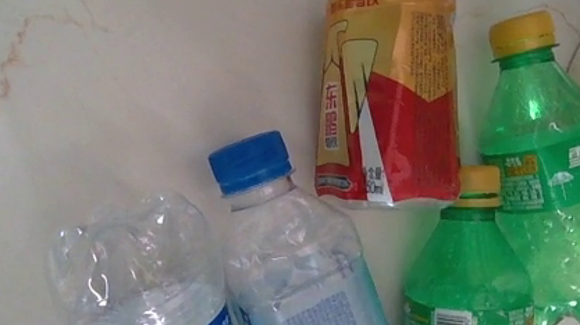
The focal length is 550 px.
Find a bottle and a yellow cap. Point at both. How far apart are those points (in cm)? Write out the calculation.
Bottle: at (545, 136), depth ≈ 25.8 cm
Yellow cap: at (527, 32), depth ≈ 26.1 cm
Offset in the image plane ≈ 5.1 cm
Depth offset = 26.1 − 25.8 = 0.3 cm
Straight-line distance = √(offset in the image plane² + depth offset²) = √(5.1² + 0.3²) = 5.1 cm
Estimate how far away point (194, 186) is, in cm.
24.7
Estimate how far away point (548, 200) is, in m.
0.259
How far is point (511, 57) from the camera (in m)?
0.268
